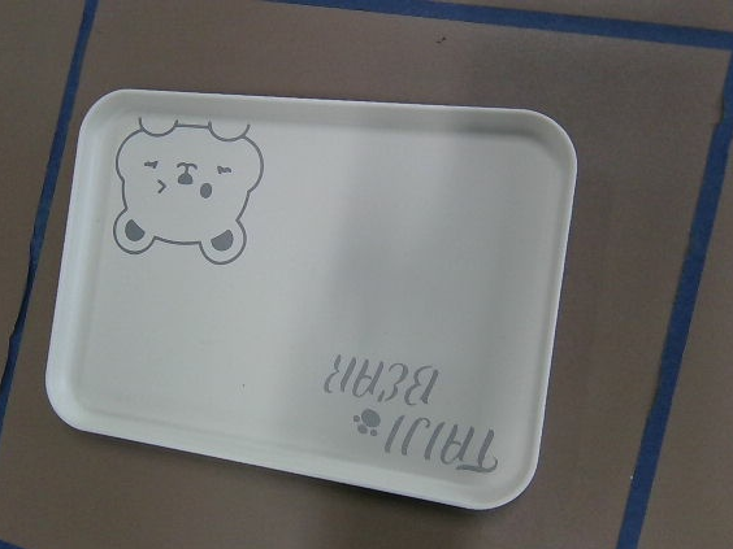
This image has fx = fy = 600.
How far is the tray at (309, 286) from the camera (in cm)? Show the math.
Actual size ≈ 30.8 cm
Edge pixels: (63, 251), (556, 317)
Apparent size = √((556 - 63)² + (317 - 251)²) = 497 px
Distance from the camera = focal length × actual size / apparent size = 600 × 30.8 / 497 = 37.2 cm
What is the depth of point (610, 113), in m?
0.331
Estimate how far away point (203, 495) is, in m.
0.377
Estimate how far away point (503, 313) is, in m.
0.339
